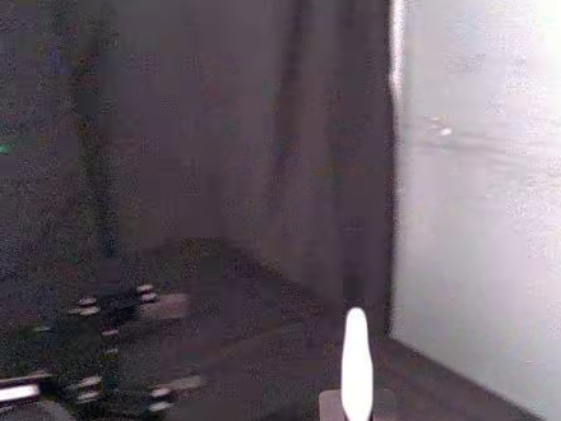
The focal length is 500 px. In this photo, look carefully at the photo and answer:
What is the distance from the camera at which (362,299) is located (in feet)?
3.03

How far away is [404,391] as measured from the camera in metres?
0.46

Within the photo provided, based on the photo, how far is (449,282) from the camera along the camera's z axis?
2.752 ft

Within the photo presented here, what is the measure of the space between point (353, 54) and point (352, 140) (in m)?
0.14

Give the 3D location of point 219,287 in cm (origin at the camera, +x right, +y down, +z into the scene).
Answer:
(-8.2, 10.6, 69.3)

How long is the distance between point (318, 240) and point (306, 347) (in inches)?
15.12

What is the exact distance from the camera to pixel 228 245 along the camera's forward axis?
85.4cm

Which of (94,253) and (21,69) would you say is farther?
(94,253)

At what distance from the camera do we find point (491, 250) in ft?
2.49

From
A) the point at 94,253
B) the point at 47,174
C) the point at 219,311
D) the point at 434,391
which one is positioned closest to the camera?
the point at 434,391

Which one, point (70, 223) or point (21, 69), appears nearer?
point (21, 69)

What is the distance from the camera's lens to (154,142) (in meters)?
0.80

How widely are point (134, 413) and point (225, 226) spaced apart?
0.57m

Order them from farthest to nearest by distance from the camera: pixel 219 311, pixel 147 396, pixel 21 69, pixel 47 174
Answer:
pixel 47 174 > pixel 21 69 > pixel 219 311 > pixel 147 396

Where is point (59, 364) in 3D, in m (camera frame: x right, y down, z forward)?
(-0.140, 0.098, 0.329)

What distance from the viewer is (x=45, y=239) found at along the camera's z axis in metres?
0.77

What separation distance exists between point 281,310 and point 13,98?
17.78 inches

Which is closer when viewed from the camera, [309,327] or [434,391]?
[434,391]

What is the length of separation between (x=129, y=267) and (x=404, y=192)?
47.6 centimetres

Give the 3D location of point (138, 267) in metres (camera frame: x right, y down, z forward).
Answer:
(-0.213, 0.086, 0.775)

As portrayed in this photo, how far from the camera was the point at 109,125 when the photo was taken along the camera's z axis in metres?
0.76

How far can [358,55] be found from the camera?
0.81 metres

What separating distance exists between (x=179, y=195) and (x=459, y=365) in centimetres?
56.4
